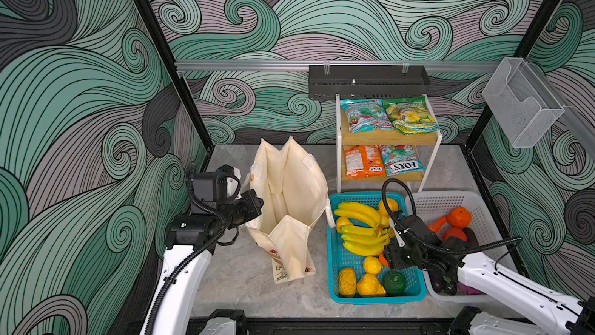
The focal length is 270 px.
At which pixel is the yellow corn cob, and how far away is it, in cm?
(347, 281), 80.8 cm
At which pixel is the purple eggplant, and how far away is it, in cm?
(433, 271), 58.3 cm
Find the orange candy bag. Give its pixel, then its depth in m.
(361, 161), 0.934 m
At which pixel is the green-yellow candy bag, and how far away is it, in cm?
(409, 116), 79.3 cm
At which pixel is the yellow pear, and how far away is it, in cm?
(369, 286), 78.6 cm
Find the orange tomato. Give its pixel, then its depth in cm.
(458, 217), 93.3 cm
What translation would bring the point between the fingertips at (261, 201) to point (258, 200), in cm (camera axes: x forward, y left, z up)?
-1.9, 0.3, 0.6
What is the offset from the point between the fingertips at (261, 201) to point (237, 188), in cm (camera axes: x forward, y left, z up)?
-13.2, 2.3, 4.7
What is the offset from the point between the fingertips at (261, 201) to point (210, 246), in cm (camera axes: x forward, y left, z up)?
-28.4, 1.8, -3.9
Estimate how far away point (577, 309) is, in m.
0.424
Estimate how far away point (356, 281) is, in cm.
81.7
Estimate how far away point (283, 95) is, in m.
1.089
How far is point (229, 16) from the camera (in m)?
0.858
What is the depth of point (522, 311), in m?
0.473
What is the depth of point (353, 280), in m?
0.812
